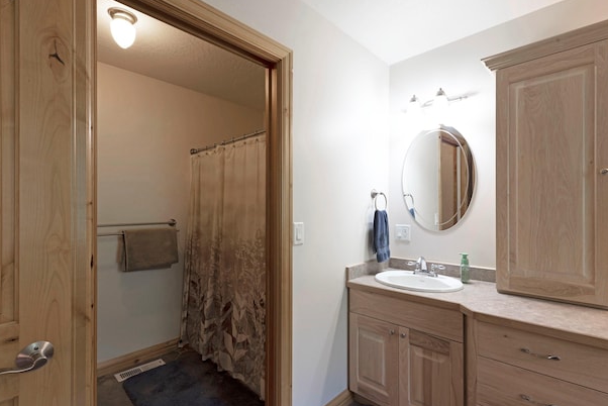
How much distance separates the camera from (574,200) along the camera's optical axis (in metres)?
1.35

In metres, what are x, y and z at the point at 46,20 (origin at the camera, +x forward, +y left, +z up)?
(0.85, 0.76, 0.54)

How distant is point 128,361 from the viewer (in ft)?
7.78

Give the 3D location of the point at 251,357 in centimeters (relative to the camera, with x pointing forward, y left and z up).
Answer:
(202, 37, -110)

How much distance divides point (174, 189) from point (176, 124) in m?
0.62

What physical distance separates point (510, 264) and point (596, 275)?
0.34 m

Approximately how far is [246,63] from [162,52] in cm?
61

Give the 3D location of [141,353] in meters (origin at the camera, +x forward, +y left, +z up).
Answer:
(2.45, 1.39, -1.30)

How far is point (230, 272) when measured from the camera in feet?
7.49

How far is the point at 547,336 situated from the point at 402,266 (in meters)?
1.07

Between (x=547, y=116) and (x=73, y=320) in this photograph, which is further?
(x=547, y=116)

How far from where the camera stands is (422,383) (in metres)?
1.55

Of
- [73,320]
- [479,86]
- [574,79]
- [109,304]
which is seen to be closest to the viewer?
[73,320]

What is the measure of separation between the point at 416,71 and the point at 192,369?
2.97m

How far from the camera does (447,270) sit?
198 cm

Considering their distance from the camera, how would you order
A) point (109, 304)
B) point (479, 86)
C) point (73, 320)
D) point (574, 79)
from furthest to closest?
point (109, 304) > point (479, 86) > point (574, 79) > point (73, 320)

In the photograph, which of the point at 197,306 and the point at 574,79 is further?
the point at 197,306

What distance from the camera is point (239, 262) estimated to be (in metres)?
2.19

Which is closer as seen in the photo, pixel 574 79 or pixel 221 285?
pixel 574 79

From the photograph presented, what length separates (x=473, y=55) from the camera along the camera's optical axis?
1915mm

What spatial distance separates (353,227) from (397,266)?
560 mm

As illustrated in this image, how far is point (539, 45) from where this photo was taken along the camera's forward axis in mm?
1421

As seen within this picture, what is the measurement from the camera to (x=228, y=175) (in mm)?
2334
